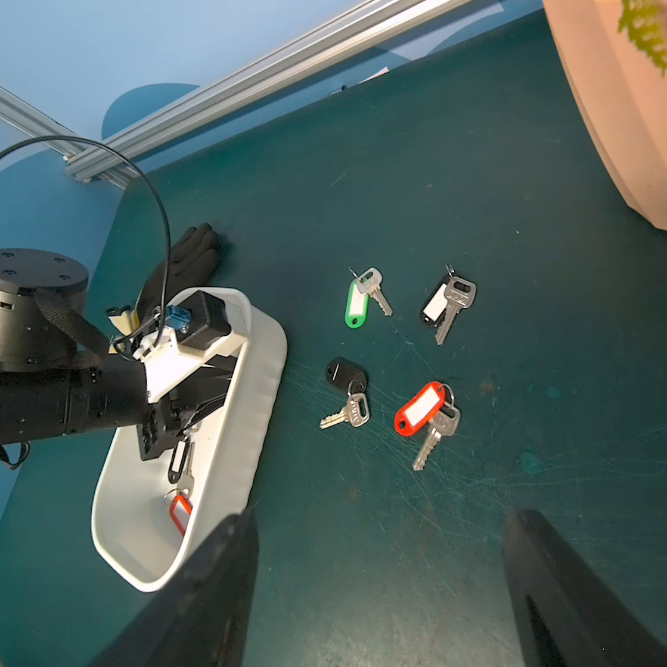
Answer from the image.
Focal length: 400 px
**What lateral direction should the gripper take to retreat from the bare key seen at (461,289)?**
Left.

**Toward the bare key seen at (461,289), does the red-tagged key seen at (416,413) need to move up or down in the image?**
Up.

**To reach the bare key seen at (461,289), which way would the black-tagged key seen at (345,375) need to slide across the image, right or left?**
Right.

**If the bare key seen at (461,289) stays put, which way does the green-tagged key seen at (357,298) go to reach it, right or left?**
Right.

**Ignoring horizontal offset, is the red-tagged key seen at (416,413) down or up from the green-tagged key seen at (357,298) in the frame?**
Down.

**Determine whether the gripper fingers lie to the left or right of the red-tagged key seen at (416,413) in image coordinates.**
Left.

